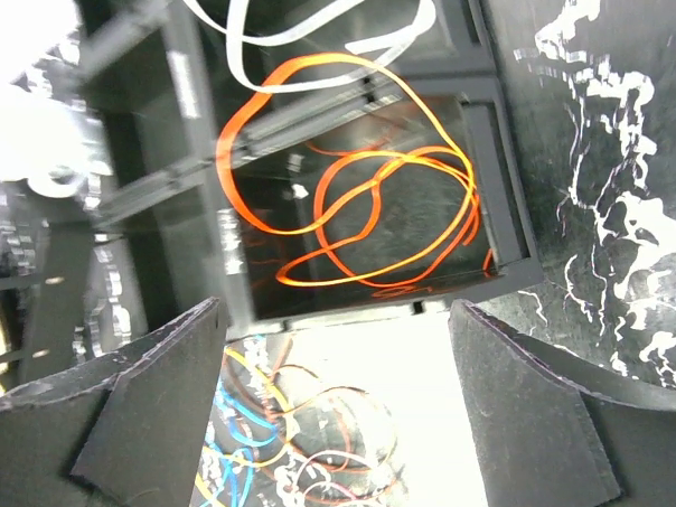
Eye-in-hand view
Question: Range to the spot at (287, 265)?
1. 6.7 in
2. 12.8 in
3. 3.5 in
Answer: 2

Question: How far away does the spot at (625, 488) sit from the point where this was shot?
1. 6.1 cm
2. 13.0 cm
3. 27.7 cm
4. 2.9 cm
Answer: 1

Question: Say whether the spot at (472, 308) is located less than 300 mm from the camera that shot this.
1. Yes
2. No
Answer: 1

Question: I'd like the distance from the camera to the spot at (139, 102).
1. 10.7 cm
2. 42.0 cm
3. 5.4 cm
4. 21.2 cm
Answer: 2

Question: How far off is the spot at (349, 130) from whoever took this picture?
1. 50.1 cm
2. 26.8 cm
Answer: 2

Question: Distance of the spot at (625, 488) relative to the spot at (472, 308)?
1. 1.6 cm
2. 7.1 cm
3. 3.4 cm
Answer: 2

